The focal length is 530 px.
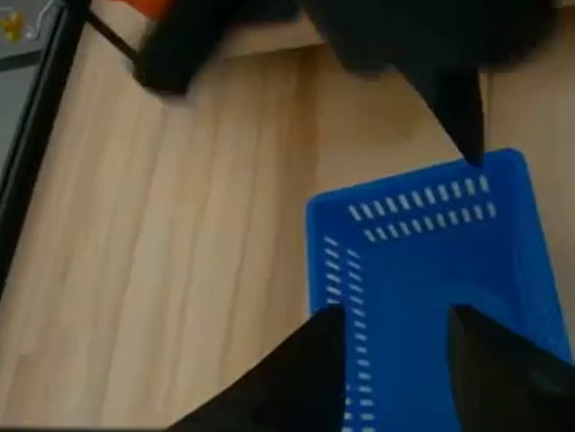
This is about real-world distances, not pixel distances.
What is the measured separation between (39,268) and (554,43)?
416 mm

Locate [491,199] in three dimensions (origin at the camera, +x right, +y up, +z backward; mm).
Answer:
(109, 9, -271)

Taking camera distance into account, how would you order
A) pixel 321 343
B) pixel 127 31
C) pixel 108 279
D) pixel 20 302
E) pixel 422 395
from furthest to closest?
pixel 127 31 → pixel 20 302 → pixel 108 279 → pixel 422 395 → pixel 321 343

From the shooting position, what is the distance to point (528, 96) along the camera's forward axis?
30.9 cm

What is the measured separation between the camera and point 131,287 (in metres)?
0.40

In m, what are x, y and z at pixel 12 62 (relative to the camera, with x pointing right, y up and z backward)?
(-1.087, 0.608, -2.288)

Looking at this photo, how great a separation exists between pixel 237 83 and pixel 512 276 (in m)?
0.26

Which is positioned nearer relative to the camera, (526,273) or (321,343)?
(321,343)

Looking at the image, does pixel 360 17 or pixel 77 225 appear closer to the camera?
pixel 360 17

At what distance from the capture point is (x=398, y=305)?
0.971 ft

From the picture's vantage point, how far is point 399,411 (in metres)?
0.27

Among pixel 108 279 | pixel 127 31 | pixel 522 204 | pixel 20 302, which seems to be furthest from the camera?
pixel 127 31

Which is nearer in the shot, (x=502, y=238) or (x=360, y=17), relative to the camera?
(x=360, y=17)

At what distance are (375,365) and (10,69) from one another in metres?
2.38

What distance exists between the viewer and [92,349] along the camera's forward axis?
0.39 metres

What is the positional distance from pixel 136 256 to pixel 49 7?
2248 millimetres

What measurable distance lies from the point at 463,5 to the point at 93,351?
1.204 feet

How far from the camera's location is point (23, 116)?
20.19 inches

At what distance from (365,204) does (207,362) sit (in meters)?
0.15

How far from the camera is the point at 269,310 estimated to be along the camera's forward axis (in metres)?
0.34

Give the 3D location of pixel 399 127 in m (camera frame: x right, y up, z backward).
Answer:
(0.074, 0.058, -0.343)

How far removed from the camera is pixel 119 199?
43.7cm

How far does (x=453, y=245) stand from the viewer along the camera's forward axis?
11.57 inches
